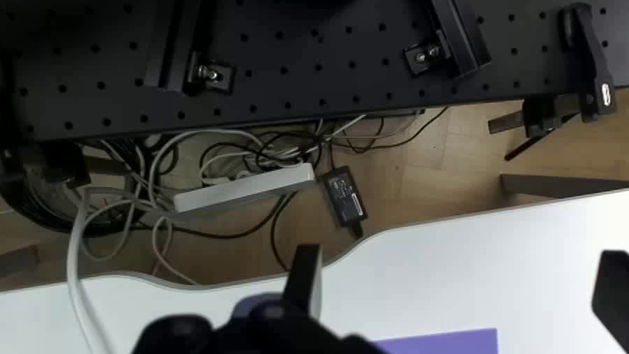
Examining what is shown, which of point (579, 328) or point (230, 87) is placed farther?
point (579, 328)

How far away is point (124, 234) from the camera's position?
3.948ft

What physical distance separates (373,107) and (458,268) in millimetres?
186

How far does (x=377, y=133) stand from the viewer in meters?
1.213

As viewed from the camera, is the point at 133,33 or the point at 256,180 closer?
the point at 133,33

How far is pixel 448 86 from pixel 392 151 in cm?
73.4

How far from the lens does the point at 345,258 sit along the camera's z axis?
0.507 meters

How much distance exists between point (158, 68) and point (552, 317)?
45.9 centimetres

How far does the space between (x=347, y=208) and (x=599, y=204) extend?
71.2cm

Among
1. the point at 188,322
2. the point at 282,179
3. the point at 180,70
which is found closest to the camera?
the point at 188,322

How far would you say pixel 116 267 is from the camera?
1.216 m

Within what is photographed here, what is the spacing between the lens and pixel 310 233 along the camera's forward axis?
123.0cm

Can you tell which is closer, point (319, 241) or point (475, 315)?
point (475, 315)

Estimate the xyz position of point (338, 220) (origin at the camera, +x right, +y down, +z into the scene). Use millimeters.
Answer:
(57, 102, 1193)

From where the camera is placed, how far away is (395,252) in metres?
0.508

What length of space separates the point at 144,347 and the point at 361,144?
1.131 meters

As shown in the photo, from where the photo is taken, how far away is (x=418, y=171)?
123.0cm

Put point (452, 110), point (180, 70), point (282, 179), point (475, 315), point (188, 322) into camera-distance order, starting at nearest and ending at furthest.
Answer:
1. point (188, 322)
2. point (180, 70)
3. point (475, 315)
4. point (282, 179)
5. point (452, 110)

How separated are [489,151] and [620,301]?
3.772 ft

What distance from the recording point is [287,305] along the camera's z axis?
0.388ft

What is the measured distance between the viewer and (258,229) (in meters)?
1.224

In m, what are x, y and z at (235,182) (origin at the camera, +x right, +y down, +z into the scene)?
(-0.171, 0.013, 1.148)

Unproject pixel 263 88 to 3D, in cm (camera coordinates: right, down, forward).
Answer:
(-4.6, -8.2, 49.0)
